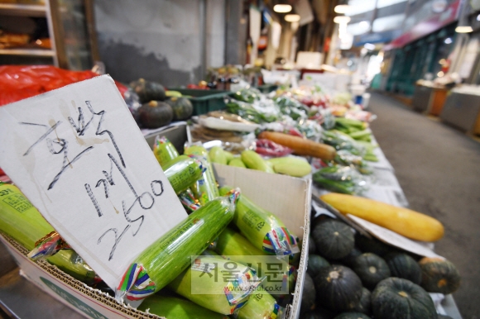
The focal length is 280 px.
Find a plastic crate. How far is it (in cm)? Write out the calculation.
Location: (204, 99)
Edge pixels: (169, 89), (224, 102)
Size in pixels = sqrt((224 - 169)^2 + (102 - 89)^2) = 57 px
Actual size ≈ 34.9 cm
Depth = focal length * actual size / size in pixels = 280 * 34.9 / 57 = 171.4 cm
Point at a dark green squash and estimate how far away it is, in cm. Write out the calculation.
Location: (338, 288)
Edge pixels: (319, 273), (357, 304)
Size in pixels = sqrt((357 - 319)^2 + (304 - 273)^2) = 49 px
Actual size ≈ 15.2 cm
Depth = focal length * actual size / size in pixels = 280 * 15.2 / 49 = 86.9 cm
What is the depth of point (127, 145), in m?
0.564
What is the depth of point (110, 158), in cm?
54.4
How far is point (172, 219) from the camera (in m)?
0.643
